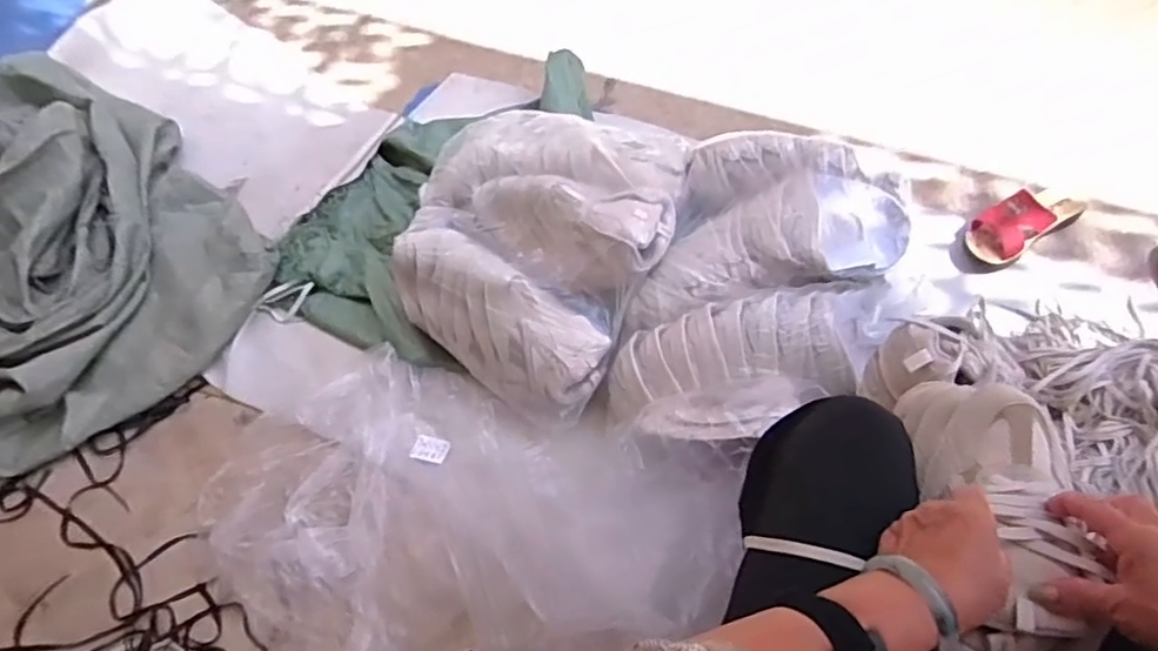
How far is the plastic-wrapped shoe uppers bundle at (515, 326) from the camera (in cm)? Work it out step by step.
Opposite edges: (392, 251), (594, 393)
True size: about 34.4 cm
Size in the image = sqrt((594 - 392)^2 + (393 - 251)^2) = 247 px
Focal length: about 720 px
Depth = focal length * true size / size in the image = 720 * 34.4 / 247 = 100.3 cm
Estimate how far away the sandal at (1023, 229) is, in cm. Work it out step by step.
Opposite edges: (974, 260), (1068, 196)
True size: about 18.1 cm
Size in the image = sqrt((1068 - 974)^2 + (260 - 196)^2) = 114 px
Depth = focal length * true size / size in the image = 720 * 18.1 / 114 = 114.3 cm
